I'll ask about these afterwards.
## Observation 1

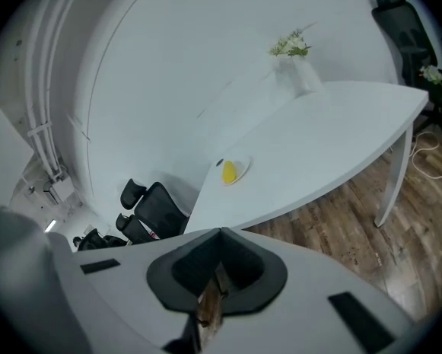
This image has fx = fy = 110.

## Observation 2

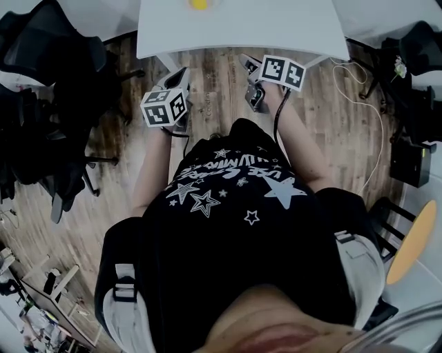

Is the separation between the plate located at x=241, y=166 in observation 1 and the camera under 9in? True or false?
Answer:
false
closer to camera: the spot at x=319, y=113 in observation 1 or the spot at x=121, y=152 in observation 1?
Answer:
the spot at x=319, y=113 in observation 1
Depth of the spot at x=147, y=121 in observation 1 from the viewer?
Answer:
31.4in
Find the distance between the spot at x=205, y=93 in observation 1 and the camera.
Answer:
24.7in
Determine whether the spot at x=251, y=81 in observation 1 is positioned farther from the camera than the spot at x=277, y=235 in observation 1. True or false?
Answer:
false
